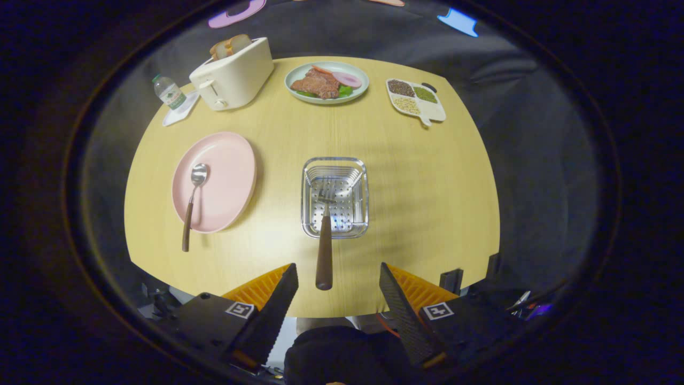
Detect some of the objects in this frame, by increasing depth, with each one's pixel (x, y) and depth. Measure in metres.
1. spoon with brown handle: [199, 172], 0.261 m
2. pink plate: [228, 187], 0.282 m
3. brown steak: [324, 85], 0.301 m
4. plate with steak: [317, 82], 0.304 m
5. white divided tray: [429, 111], 0.360 m

